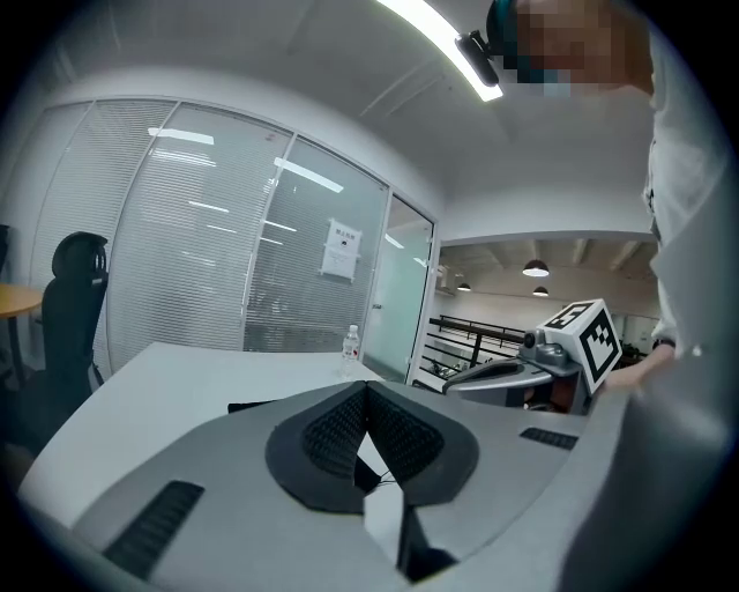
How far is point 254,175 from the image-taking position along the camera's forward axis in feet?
3.288

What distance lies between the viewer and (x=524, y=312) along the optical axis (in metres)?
2.964

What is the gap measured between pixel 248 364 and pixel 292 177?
1.359 m

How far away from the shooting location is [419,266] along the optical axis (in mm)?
2241

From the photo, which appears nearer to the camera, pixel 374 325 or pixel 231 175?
pixel 231 175

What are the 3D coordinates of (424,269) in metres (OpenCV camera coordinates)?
(0.794, -0.367, 2.288)

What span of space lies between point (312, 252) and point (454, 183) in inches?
98.47

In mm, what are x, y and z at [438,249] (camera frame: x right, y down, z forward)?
(1012, -670, 2291)

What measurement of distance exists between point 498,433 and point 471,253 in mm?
4321

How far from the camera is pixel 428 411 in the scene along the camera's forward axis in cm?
6.4

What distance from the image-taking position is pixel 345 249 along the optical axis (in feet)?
4.956

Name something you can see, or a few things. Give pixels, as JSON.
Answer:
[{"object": "bag", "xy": [251, 406]}]

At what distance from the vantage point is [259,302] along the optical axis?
1145 mm

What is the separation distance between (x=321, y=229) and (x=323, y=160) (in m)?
0.661

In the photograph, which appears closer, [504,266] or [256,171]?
[256,171]

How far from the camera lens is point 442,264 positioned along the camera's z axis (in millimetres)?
4276

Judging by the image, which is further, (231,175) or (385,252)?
(385,252)

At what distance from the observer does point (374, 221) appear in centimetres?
167.1
